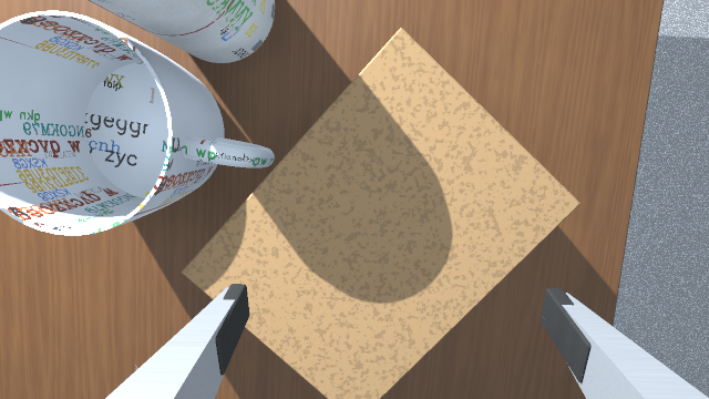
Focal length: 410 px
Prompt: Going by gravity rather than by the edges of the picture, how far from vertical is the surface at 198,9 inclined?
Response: approx. 0 degrees

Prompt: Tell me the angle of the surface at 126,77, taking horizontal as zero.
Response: approx. 0 degrees

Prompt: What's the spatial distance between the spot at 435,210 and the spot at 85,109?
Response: approx. 9 inches

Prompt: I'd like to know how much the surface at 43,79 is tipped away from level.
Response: approx. 87 degrees

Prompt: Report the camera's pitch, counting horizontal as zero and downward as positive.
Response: approx. 82 degrees

